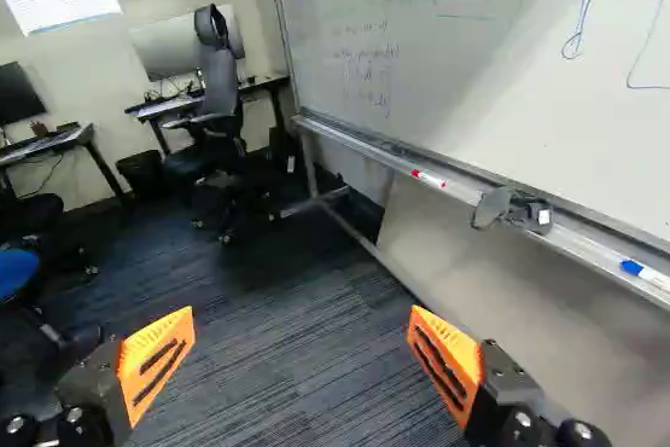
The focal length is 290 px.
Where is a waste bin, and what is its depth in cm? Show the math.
Position in the image: (143, 169)
Endpoints: (137, 155), (150, 200)
Apparent size = √((150 − 137)² + (200 − 155)²) = 47 px
Physical size ≈ 41.7 cm
Depth = focal length × physical size / apparent size = 290 × 41.7 / 47 = 257.3 cm
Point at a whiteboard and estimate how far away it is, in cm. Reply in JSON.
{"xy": [459, 52], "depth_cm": 64.5}
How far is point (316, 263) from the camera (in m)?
1.63
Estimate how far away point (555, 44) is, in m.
0.47
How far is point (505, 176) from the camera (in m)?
0.65
